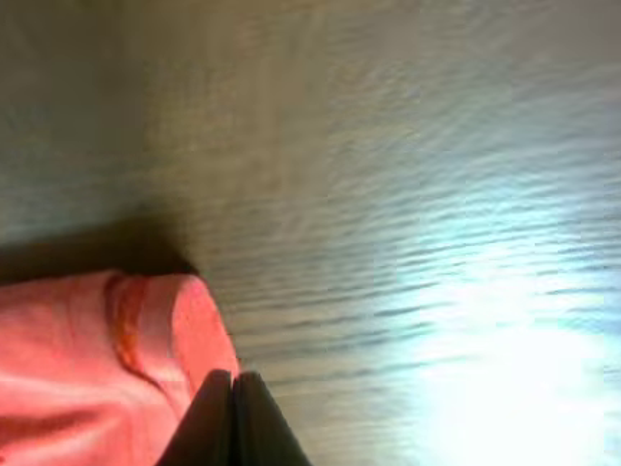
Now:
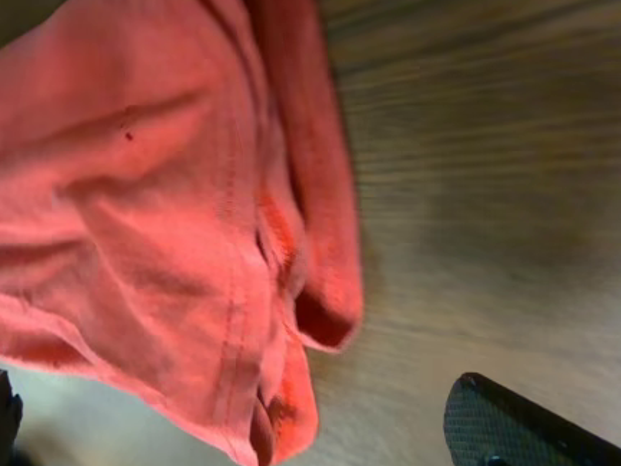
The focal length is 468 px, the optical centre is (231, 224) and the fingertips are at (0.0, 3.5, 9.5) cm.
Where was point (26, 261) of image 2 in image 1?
out of view
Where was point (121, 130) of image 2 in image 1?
out of view
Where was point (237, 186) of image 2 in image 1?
out of view
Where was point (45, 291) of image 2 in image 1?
out of view
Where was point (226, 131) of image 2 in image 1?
[144, 450]
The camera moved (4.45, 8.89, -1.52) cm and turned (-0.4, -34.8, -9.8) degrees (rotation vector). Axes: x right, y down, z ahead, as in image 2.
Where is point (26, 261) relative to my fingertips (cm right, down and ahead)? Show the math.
Same point in image 1: out of view, so can't triangulate
Depth by eye ~ 25.4 cm
Right of the camera = (x - centre x) * depth / focal length = (26 - 231) * 25.4 / 468 = -11.1 cm
Down from the camera = (y - centre y) * depth / focal length = (261 - 224) * 25.4 / 468 = 2.0 cm
Offset = (right, down, depth) - fingertips = (-11.1, 2.0, 25.4) - (0.0, 3.5, 9.5) = (-11.1, -1.5, 15.9) cm
Between the fingers? no
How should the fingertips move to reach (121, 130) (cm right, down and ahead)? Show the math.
Same point in image 1: out of view, so can't triangulate
Depth by eye ~ 16.5 cm
Right of the camera = (x - centre x) * depth / focal length = (121 - 231) * 16.5 / 468 = -3.9 cm
Down from the camera = (y - centre y) * depth / focal length = (130 - 224) * 16.5 / 468 = -3.3 cm
Offset = (right, down, depth) - fingertips = (-3.9, -3.3, 16.5) - (0.0, 3.5, 9.5) = (-3.9, -6.8, 7.0) cm
Between the fingers? no
